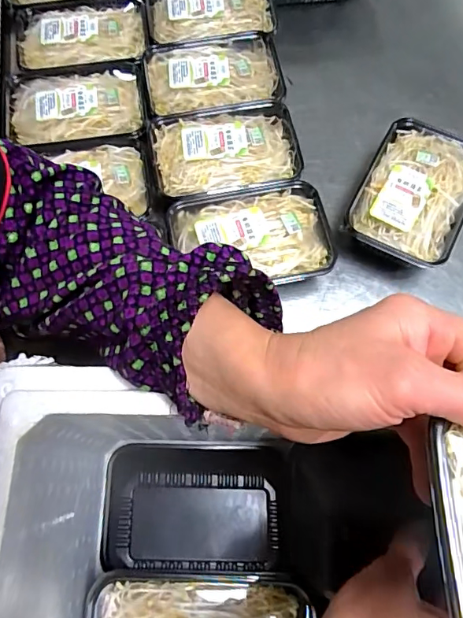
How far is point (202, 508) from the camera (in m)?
0.398
